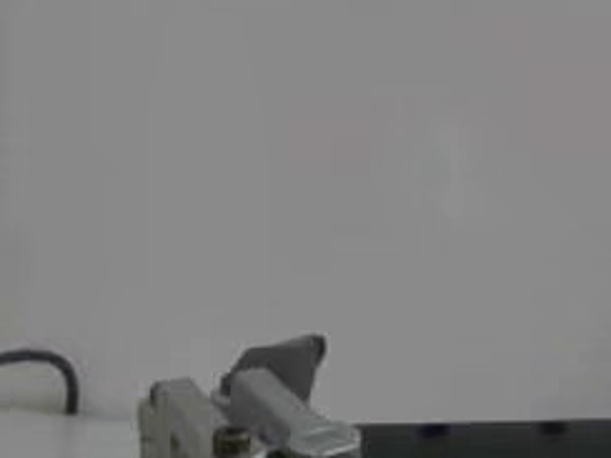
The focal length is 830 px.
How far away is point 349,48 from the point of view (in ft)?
1.93

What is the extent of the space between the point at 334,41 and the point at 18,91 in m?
0.21

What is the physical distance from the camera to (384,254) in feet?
1.99

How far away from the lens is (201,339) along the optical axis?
0.61 metres

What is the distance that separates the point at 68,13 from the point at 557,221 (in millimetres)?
373

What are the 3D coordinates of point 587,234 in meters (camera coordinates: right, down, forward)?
(0.212, 0.005, 0.604)

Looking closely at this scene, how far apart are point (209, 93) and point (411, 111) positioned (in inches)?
5.60

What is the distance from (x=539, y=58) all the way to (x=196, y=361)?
0.33 metres

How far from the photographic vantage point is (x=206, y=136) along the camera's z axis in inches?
23.52

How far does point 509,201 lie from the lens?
0.60 metres

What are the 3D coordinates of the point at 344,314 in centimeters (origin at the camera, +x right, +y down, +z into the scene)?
(3.0, 6.1, 61.1)

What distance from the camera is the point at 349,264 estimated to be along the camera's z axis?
607mm

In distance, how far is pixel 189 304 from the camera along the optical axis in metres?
0.61

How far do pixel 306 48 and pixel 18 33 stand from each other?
0.19 metres

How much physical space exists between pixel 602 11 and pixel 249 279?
0.33 meters

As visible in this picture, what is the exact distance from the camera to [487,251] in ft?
1.99

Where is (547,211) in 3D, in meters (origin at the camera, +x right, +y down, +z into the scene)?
(0.181, -0.012, 0.602)

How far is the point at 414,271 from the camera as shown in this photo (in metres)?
0.61
